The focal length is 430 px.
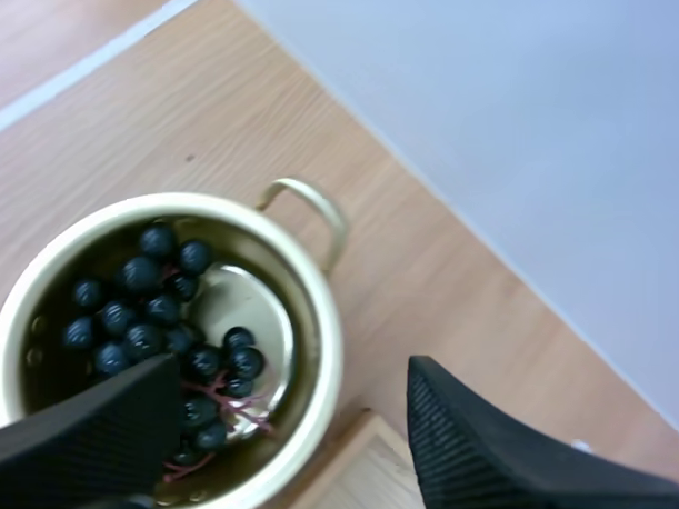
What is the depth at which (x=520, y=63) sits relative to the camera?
7.76 inches

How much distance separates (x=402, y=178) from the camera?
0.332m

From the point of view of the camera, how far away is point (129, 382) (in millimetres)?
94

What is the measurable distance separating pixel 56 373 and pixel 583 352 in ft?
1.124

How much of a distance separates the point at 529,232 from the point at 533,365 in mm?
100

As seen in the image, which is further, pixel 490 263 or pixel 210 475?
pixel 490 263

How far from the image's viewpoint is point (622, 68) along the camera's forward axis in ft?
0.540

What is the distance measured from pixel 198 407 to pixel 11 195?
7.77 inches

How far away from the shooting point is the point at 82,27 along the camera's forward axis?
0.325 m

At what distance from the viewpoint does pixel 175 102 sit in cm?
32.1

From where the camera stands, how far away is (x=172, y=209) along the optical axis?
229 millimetres

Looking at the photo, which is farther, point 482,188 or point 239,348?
point 482,188

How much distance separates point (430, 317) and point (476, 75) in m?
0.163

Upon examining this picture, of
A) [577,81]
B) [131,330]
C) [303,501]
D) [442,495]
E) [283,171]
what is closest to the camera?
[442,495]

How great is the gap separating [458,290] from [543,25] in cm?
18.6

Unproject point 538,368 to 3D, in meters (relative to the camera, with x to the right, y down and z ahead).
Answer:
(0.145, 0.083, 0.310)

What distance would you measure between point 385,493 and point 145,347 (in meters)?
0.172

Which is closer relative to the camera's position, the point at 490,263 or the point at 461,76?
the point at 461,76

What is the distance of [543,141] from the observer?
0.219 metres

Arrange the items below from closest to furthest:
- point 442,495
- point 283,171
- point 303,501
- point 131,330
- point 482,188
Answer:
point 442,495 < point 131,330 < point 303,501 < point 482,188 < point 283,171

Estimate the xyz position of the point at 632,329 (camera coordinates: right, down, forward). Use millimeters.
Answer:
(189, 48, 273)

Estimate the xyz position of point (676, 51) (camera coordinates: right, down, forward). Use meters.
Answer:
(0.117, -0.071, 0.148)

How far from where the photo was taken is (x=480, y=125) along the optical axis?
0.245 m
